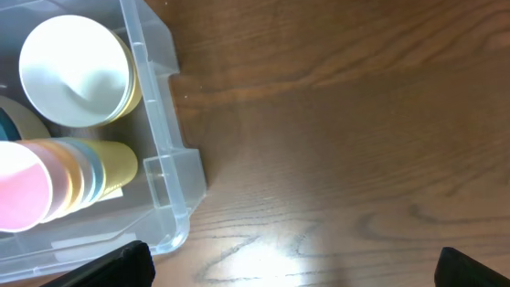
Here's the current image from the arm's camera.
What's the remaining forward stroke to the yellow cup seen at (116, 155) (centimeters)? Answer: I'd say 24.4 cm.
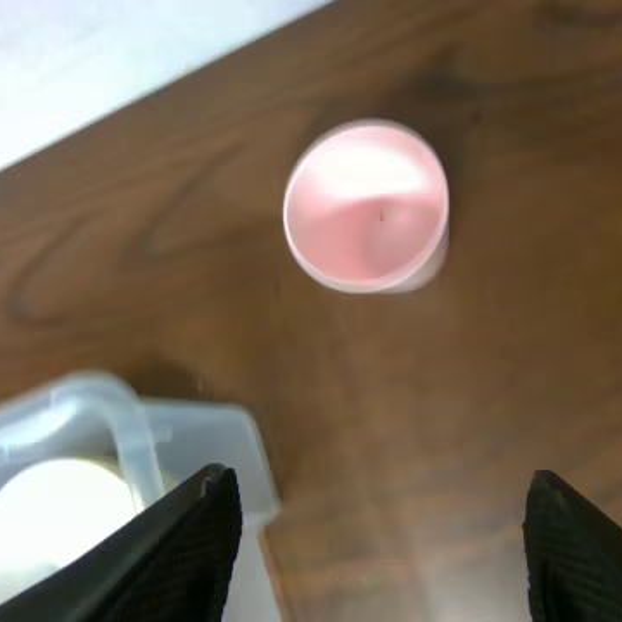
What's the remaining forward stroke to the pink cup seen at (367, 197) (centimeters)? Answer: I'd say 26.4 cm.
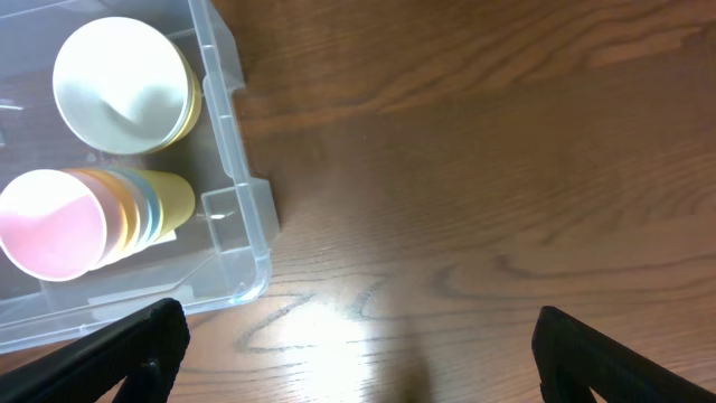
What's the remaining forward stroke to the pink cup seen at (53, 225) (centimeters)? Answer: I'd say 14.2 cm.
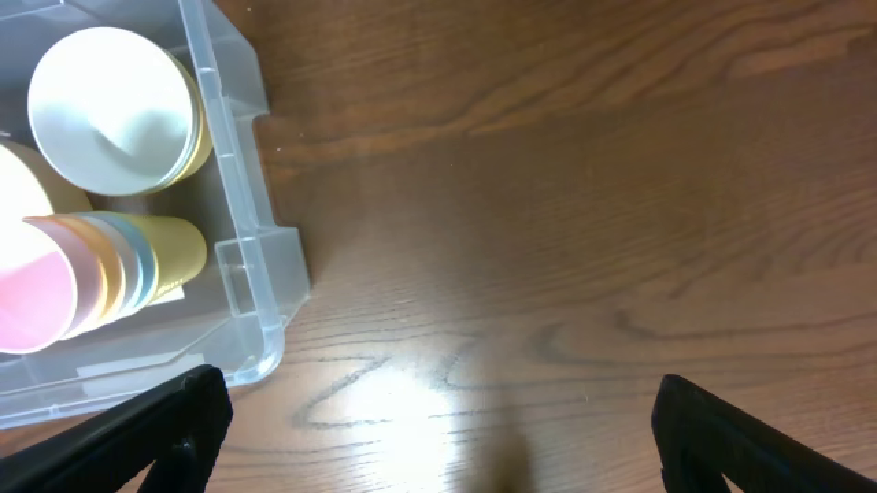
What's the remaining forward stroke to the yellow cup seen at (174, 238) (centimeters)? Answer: I'd say 24.2 cm.
